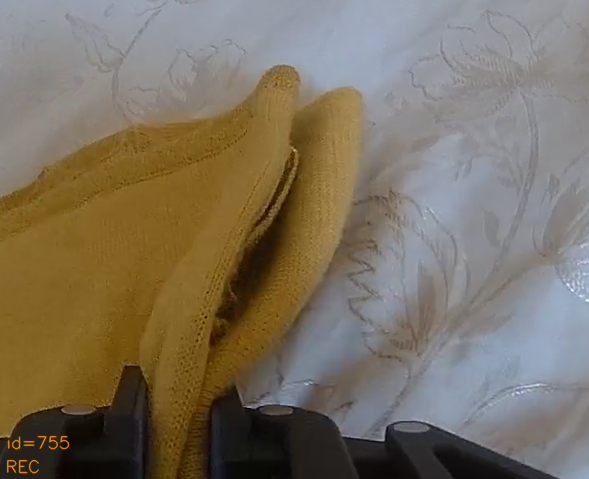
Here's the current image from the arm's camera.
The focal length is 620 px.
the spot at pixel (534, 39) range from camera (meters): 0.215
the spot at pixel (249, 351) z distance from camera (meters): 0.137
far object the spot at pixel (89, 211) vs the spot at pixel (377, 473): spot at pixel (89, 211)
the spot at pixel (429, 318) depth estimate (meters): 0.172
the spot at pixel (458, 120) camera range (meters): 0.207
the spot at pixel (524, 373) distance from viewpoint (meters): 0.154
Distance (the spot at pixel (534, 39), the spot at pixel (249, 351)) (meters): 0.161
